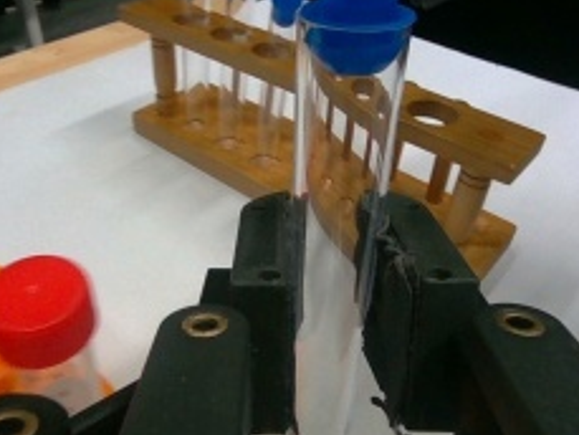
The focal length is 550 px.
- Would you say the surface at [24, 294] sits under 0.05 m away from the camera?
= nope
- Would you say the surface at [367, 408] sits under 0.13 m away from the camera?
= nope
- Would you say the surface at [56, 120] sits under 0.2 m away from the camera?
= nope
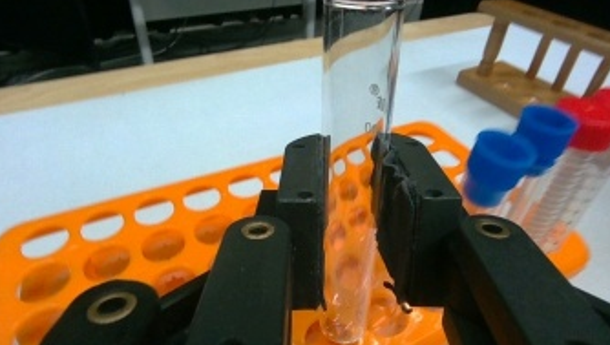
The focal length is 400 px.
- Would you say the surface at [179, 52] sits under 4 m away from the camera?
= yep
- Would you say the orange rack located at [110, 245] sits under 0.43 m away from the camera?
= yep
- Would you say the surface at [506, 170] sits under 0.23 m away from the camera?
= yep
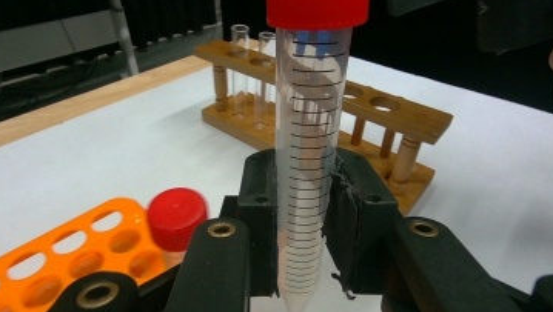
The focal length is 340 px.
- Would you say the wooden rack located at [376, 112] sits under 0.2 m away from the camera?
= nope
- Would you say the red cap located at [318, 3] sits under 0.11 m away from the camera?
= yep
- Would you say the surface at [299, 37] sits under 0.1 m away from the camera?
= yep
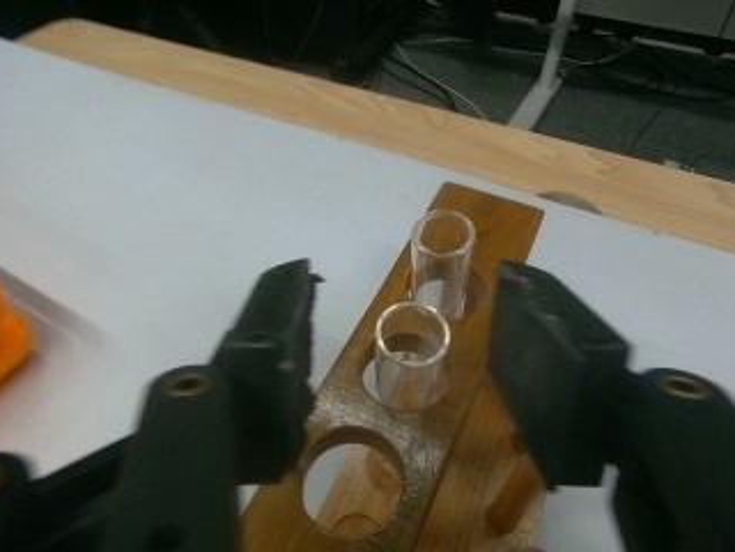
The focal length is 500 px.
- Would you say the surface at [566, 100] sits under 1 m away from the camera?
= nope
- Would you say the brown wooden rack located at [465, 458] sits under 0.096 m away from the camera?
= nope
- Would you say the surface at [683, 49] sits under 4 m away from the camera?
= yep
